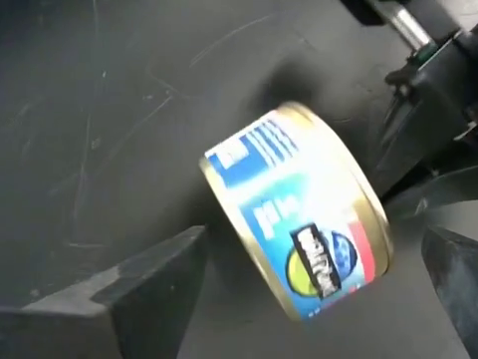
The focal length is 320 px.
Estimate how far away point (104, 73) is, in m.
0.17
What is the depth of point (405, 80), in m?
0.12
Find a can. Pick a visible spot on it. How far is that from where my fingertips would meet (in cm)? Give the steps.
Where the fingertips would meet: pixel (317, 238), depth ≈ 11.0 cm
Can: pixel (286, 178), depth ≈ 10.9 cm
Ahead = object depth - fingertip depth = 10.9 - 11.0 = -0.1 cm
Right of the fingertips ≈ -1.1 cm
Down from the fingertips ≈ -2.1 cm
Total distance = √(ahead² + right² + down²) = √((-0.1)² + (-1.1)² + (-2.1)²) = 2.4 cm
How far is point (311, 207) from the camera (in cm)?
10.9
